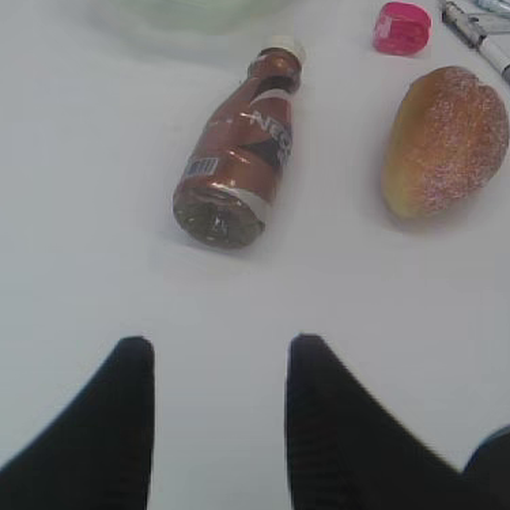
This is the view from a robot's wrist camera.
Q: What's the grasp width for the bottle near x=241, y=158, in centimeters? Just the number.
A: 5.6
